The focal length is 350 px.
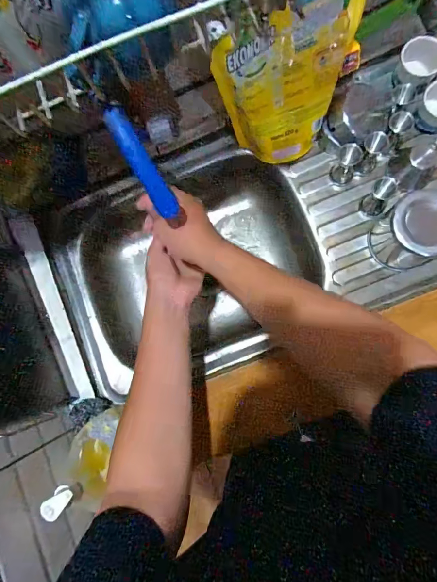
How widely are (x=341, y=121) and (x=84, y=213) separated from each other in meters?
0.472

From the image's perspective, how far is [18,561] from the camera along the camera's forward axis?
1.234 feet

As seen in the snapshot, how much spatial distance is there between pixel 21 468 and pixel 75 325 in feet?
0.781

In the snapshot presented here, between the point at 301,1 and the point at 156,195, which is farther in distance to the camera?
the point at 301,1

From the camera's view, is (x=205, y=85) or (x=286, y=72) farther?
(x=205, y=85)

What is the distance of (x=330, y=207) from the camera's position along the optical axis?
0.600 metres

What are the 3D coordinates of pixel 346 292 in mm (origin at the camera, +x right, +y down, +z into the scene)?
(212, 2, 573)

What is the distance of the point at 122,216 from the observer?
0.704 metres

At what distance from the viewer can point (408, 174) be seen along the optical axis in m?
0.581

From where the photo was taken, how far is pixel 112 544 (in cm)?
29.8

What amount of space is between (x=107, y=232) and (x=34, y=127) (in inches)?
8.58

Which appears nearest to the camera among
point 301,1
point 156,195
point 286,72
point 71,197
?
point 156,195

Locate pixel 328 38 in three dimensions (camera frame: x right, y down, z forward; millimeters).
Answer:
(144, -331, 454)

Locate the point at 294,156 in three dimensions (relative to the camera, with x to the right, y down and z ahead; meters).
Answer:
(0.131, -0.232, 0.596)

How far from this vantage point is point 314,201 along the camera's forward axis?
606 millimetres

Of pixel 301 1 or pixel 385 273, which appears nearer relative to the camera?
pixel 301 1

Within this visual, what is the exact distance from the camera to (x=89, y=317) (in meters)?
0.622

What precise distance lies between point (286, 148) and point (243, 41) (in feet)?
0.603

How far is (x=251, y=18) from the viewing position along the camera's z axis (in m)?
0.413

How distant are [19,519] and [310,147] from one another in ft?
2.196

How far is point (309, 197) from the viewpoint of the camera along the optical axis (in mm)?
606

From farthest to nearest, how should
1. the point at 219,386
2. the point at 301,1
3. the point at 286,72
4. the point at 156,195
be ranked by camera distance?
the point at 219,386
the point at 286,72
the point at 301,1
the point at 156,195

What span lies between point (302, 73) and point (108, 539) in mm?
586
